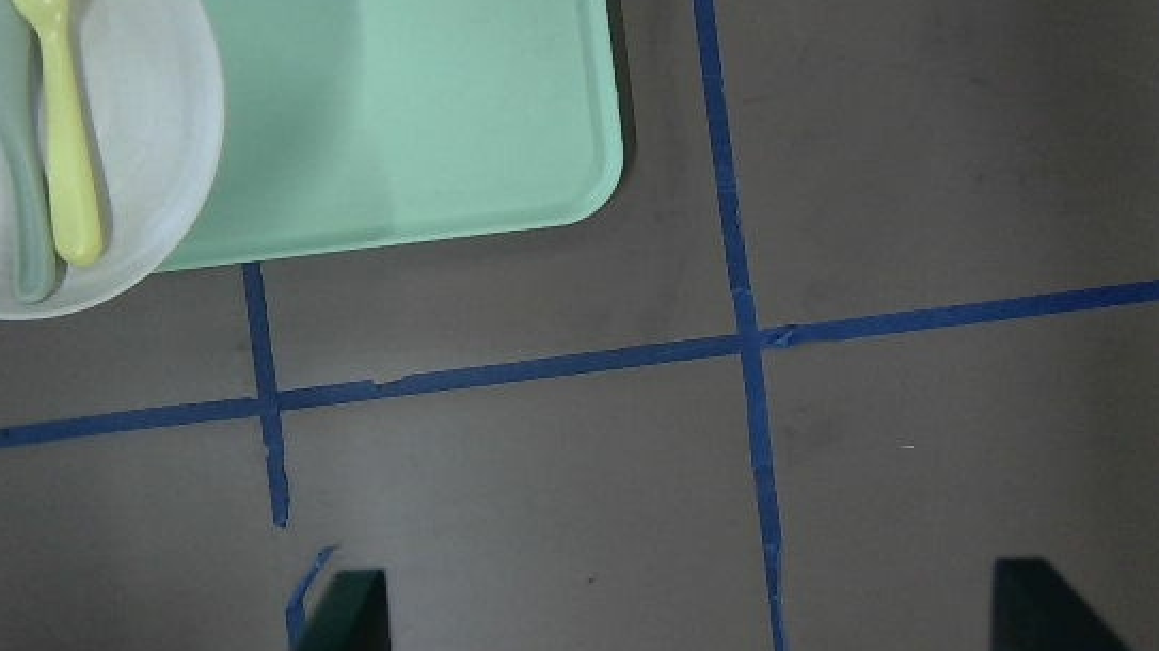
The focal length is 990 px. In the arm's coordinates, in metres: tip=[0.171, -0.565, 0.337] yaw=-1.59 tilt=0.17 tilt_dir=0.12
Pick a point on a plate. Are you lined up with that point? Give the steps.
Plate: at (144, 45)
Going straight down, the gripper lands at: (658, 387)
Offset right in the image ≈ -0.256 m
Offset up in the image ≈ 0.176 m
Image right, in the arm's axes = (cos(yaw), sin(yaw)) = (cos(-1.59), sin(-1.59)) = (-0.019, -1.000)
Image up, in the arm's axes = (-sin(yaw), cos(yaw)) = (1.000, -0.019)
Move = offset right × image right + offset up × image up = -0.256 × (-0.019, -1.000) + 0.176 × (1.000, -0.019) = (0.181, 0.253) m
Target = tip + move = (0.171, -0.565) + (0.181, 0.253) = (0.352, -0.312) m
Distance to move = √(0.181² + 0.253²) = 0.311 m
Lined up (within 0.02 m)? 0.311 ≥ 0.02, so no
